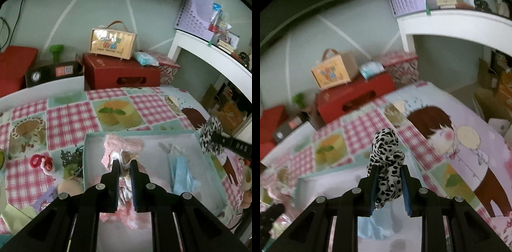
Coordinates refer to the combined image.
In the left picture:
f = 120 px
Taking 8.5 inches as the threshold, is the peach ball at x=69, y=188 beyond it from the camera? No.
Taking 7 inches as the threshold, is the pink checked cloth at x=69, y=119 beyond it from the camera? Yes.
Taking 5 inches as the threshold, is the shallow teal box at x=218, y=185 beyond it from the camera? Yes.
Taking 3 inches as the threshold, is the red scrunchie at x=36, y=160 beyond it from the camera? Yes.
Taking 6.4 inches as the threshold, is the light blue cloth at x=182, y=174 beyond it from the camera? Yes.
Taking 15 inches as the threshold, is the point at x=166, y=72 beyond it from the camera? Yes.
